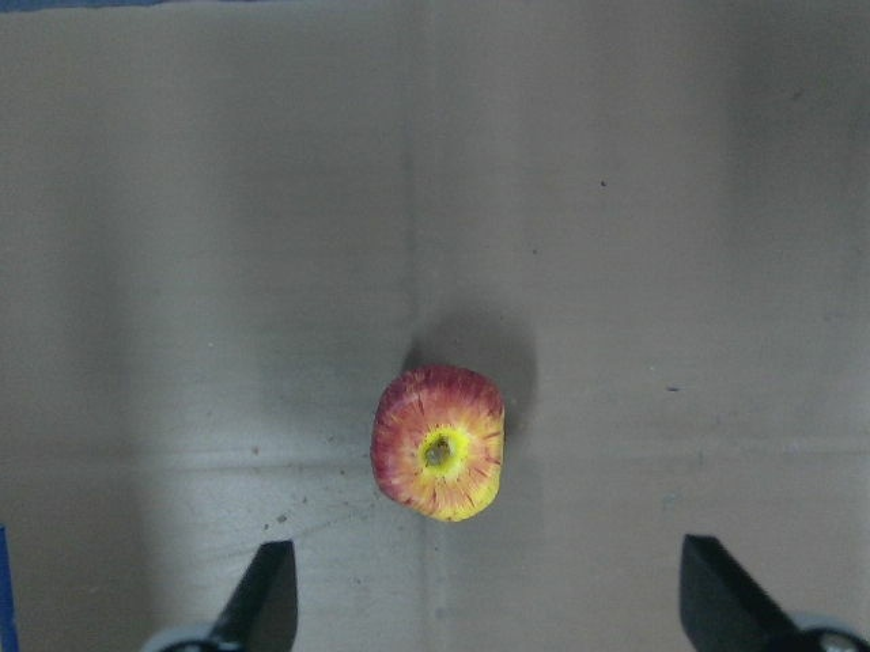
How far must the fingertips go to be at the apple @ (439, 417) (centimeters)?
My estimate: 11.3cm.
